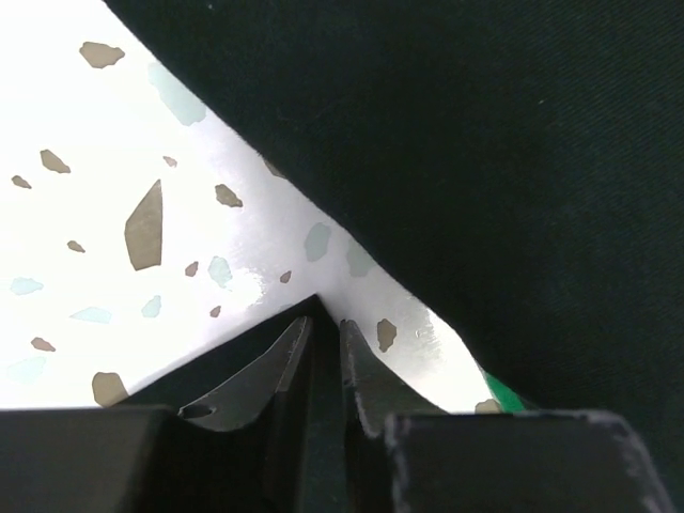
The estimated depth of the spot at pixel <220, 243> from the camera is 14.5 cm.
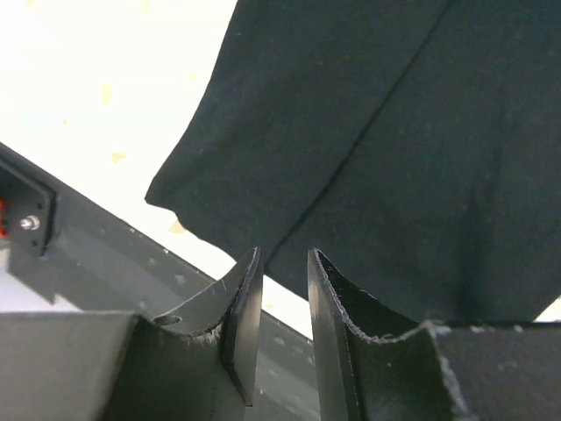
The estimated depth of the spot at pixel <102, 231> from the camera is 29.0 cm.
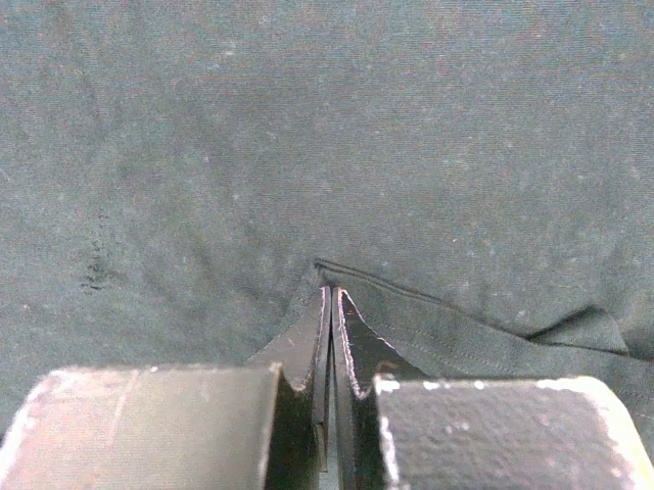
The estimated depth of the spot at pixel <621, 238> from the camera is 15.0 cm.
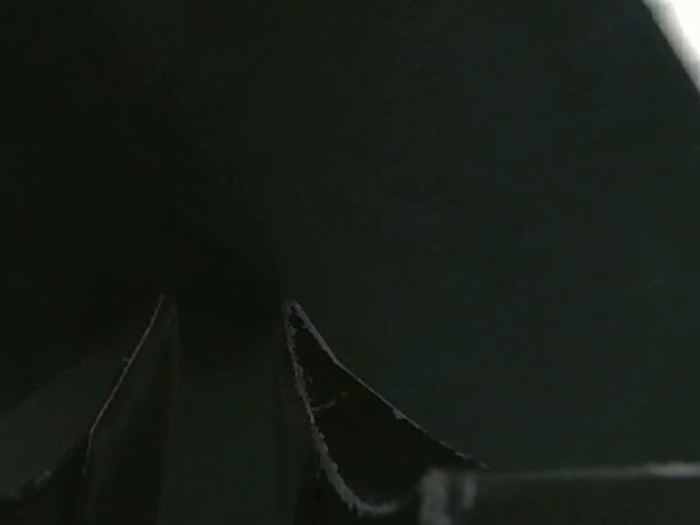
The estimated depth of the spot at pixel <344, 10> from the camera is 12.9 cm.
